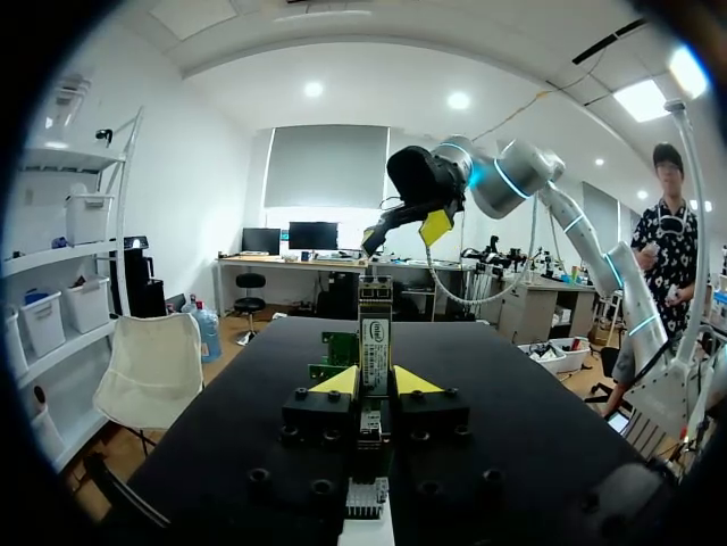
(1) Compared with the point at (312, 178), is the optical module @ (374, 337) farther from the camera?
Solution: No.
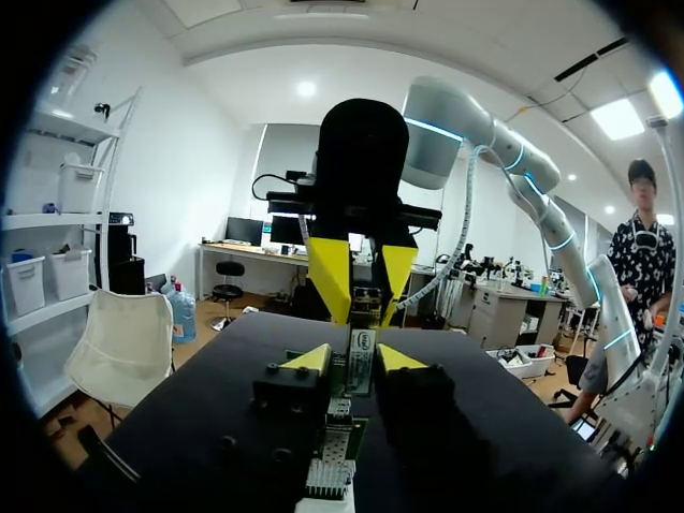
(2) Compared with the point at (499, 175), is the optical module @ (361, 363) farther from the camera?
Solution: No.
